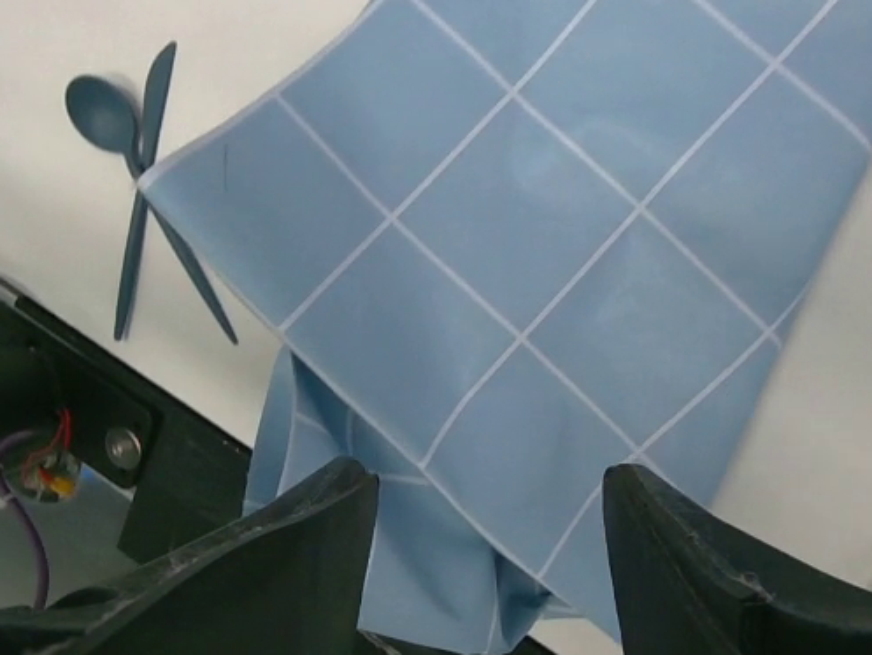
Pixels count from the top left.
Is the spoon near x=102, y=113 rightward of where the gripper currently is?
No
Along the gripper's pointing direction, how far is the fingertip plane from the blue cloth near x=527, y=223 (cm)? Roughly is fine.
20 cm
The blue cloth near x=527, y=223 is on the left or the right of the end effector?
Right
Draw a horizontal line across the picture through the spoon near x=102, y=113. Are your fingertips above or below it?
Below
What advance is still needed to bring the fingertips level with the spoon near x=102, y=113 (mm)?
307 mm
